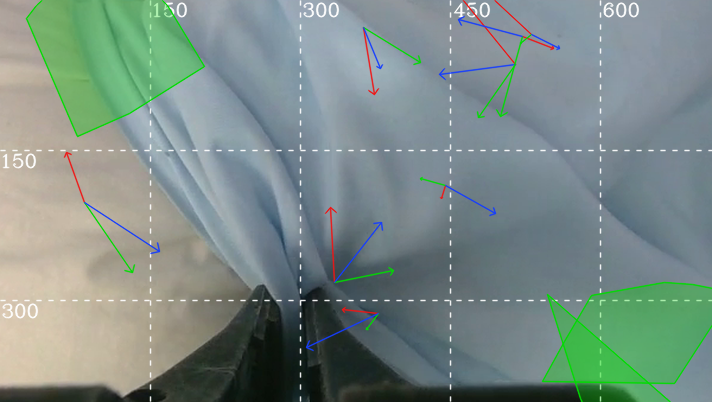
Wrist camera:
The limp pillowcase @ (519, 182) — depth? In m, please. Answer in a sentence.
The z-distance from the camera to the limp pillowcase @ (519, 182) is 0.181 metres.
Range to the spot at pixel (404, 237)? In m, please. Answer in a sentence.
Seen from the camera, the spot at pixel (404, 237) lies at a depth of 0.172 metres.
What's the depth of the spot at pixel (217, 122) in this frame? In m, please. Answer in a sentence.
The spot at pixel (217, 122) sits 0.168 metres from the camera.
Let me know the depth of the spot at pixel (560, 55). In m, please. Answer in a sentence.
The z-distance from the camera to the spot at pixel (560, 55) is 0.212 metres.
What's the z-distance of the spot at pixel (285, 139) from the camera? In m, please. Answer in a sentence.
The spot at pixel (285, 139) appears at a camera distance of 0.177 metres.
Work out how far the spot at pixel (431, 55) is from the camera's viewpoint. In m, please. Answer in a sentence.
The camera is separated from the spot at pixel (431, 55) by 0.195 metres.
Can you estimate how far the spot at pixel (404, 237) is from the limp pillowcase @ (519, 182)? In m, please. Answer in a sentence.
The limp pillowcase @ (519, 182) and the spot at pixel (404, 237) are 0.045 metres apart.
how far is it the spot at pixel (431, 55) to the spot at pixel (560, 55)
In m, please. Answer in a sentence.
Between the spot at pixel (431, 55) and the spot at pixel (560, 55), the distance is 0.055 metres.
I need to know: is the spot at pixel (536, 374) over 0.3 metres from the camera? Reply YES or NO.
NO
